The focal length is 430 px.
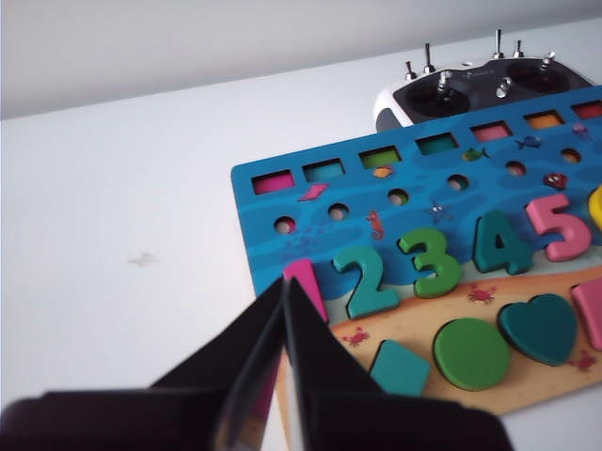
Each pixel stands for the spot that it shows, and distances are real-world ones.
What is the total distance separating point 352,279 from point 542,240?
0.391ft

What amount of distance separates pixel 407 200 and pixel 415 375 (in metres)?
0.113

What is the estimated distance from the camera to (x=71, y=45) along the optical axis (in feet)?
1.612

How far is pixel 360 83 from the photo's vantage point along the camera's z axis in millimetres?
541

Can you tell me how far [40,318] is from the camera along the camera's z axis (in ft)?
0.993

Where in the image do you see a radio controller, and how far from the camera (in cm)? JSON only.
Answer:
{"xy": [480, 89], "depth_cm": 36.6}

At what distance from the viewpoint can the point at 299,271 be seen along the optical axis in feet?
0.818

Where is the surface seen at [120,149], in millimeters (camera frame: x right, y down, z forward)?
(-200, -82, 456)

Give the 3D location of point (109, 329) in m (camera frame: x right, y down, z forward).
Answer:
(-0.136, 0.070, 0.292)

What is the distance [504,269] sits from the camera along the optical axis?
0.830 feet

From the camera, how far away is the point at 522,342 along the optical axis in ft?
0.745

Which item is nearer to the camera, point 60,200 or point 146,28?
point 60,200

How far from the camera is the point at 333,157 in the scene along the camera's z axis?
301 millimetres

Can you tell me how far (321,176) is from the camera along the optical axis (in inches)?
11.65

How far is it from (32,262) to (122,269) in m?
0.079

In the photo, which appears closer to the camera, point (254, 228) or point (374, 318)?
point (374, 318)

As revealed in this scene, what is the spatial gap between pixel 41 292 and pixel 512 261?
32.6 cm

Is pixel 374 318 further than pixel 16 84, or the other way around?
pixel 16 84
